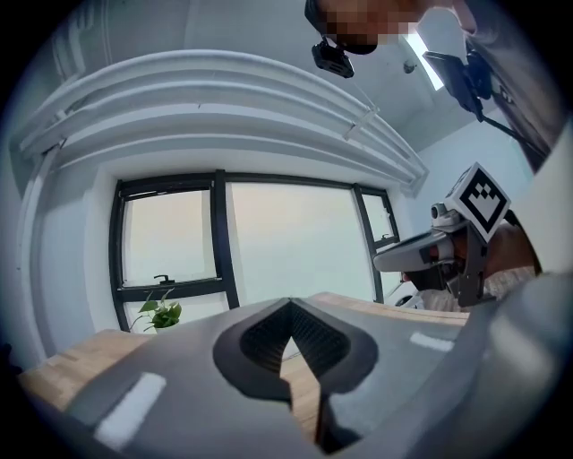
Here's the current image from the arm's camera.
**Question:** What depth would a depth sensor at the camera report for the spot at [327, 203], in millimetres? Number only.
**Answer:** 1497

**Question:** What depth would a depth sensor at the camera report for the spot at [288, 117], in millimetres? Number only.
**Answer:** 858

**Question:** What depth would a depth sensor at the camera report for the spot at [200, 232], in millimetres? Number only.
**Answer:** 899

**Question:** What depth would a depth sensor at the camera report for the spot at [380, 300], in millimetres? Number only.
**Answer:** 1433

